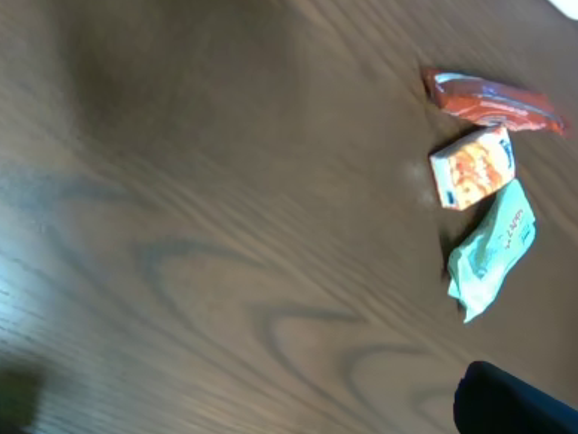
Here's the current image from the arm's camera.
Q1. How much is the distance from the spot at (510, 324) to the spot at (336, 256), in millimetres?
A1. 234 mm

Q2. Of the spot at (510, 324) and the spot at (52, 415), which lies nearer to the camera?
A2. the spot at (52, 415)

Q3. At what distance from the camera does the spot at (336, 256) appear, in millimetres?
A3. 422 mm

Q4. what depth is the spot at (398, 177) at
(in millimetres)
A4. 445 mm

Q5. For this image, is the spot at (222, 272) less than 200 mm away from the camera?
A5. no

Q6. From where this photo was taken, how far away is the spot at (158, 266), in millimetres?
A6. 347 mm

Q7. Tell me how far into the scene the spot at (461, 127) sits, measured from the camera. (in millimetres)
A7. 475 mm

